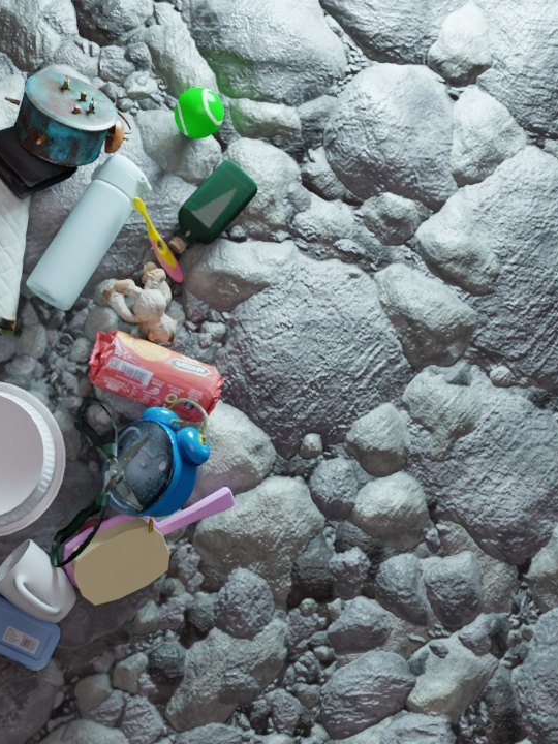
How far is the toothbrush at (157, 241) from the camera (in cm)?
121.6
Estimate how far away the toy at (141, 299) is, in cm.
121.5
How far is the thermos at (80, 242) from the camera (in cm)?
120.8
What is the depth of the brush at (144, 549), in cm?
117.3
